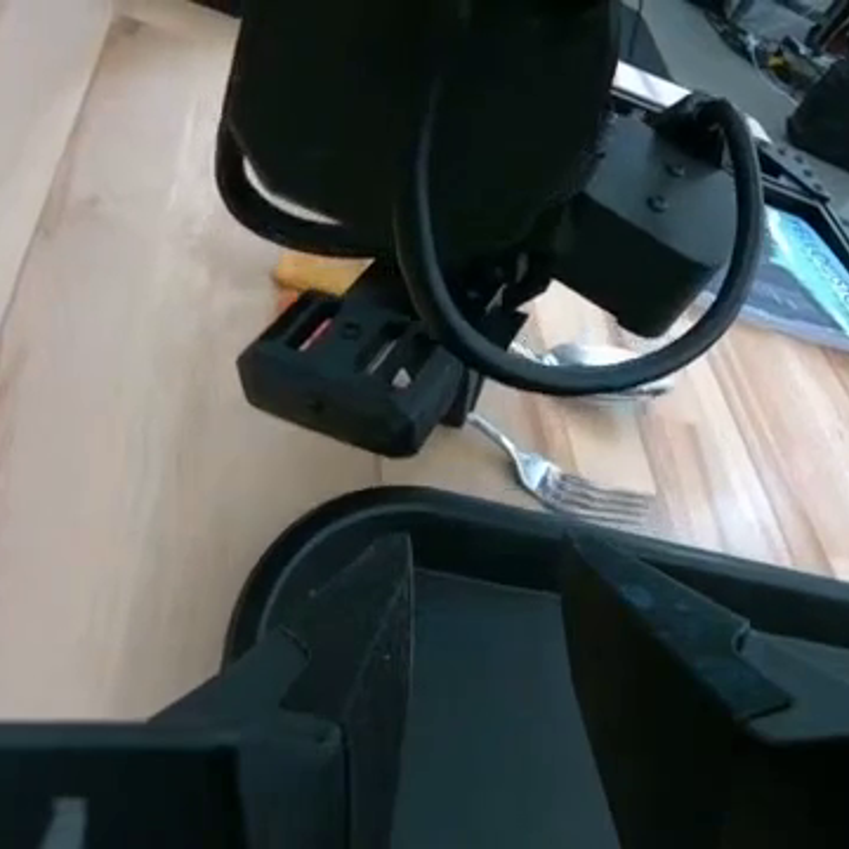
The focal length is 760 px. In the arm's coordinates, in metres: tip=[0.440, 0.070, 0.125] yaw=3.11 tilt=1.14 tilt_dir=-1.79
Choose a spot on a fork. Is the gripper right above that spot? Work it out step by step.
Fork: pixel (567, 494)
Spot straight below the gripper: (268, 816)
Offset right in the image ≈ 0.109 m
Offset up in the image ≈ 0.138 m
Image right, in the arm's axes = (cos(yaw), sin(yaw)) = (cos(3.11), sin(3.11)) = (-1.000, 0.032)
Image up, in the arm's axes = (-sin(yaw), cos(yaw)) = (-0.032, -1.000)
Move = offset right * image right + offset up * image up = 0.109 * (-1.000, 0.032) + 0.138 * (-0.032, -1.000) = (-0.113, -0.135) m
Target = tip + move = (0.440, 0.070) + (-0.113, -0.135) = (0.327, -0.065) m
Length of the move = sqrt((-0.113)^2 + (-0.135)^2) = 0.176 m
Lined up (within 0.02 m)? 0.176 >= 0.02, so no
